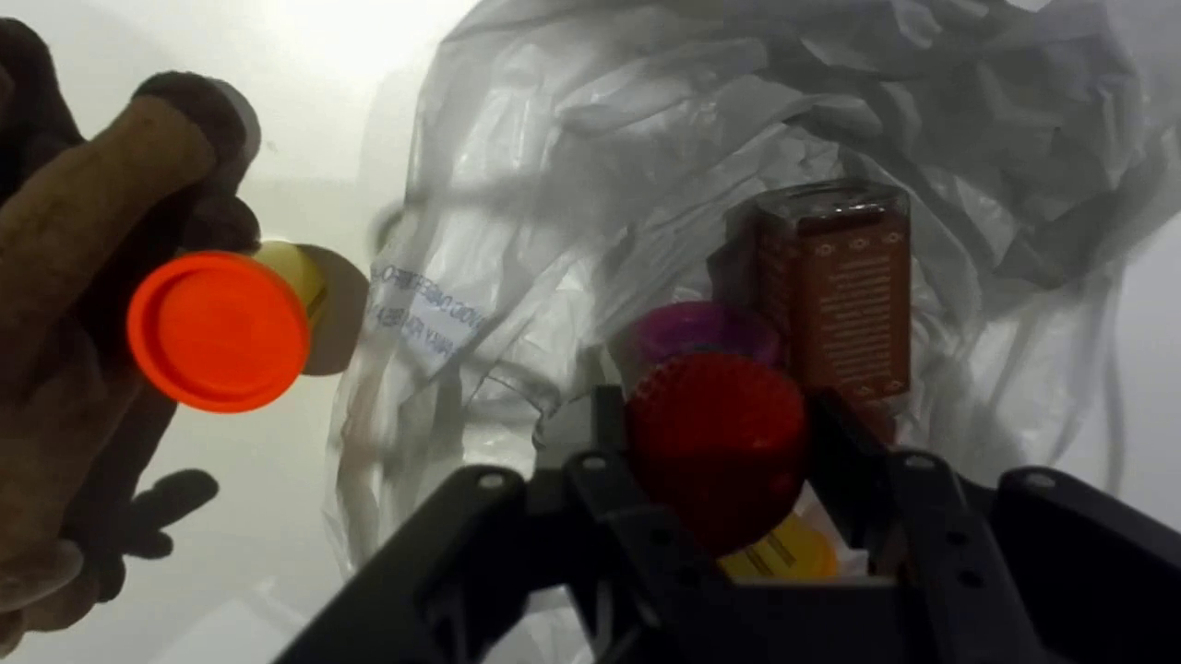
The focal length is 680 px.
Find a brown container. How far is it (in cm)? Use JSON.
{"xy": [839, 303], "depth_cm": 23.3}
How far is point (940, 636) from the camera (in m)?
0.076
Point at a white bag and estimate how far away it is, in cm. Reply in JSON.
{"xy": [655, 158], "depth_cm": 23.7}
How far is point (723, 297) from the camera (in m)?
0.269
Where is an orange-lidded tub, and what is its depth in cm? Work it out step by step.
Position in the image: (221, 333)
Edges: (218, 252), (218, 413)
Span in the image = 413 − 252 = 161 px
Actual span ≈ 5.2 cm
Depth = focal length × actual span ÷ span in the image = 680 × 5.2 ÷ 161 = 22.0 cm
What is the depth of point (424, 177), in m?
0.207
